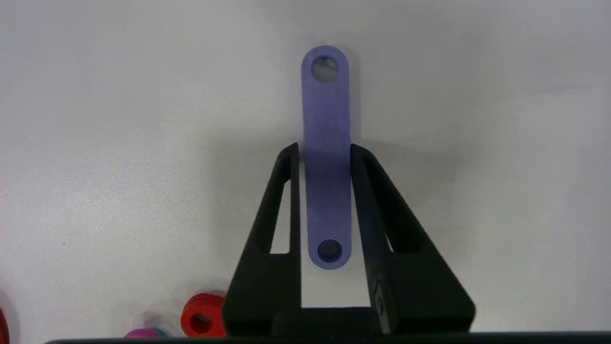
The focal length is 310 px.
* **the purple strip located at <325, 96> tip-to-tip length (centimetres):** 8.4
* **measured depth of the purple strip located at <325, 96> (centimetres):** 11.1
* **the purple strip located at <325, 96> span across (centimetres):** 1.7
